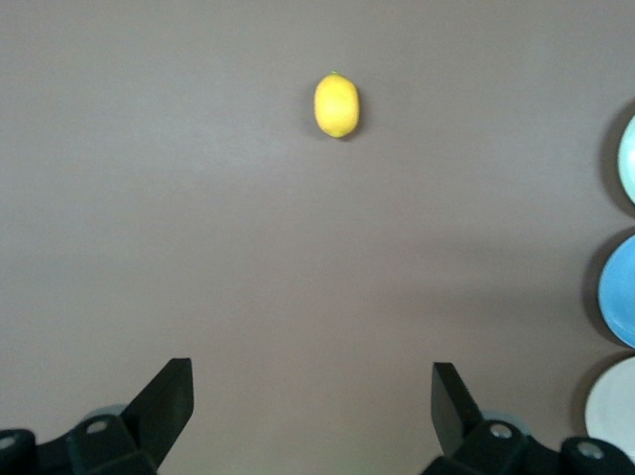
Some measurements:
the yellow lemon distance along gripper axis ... 16.0 in
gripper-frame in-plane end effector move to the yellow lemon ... 0.3 in to the right, 7.6 in up
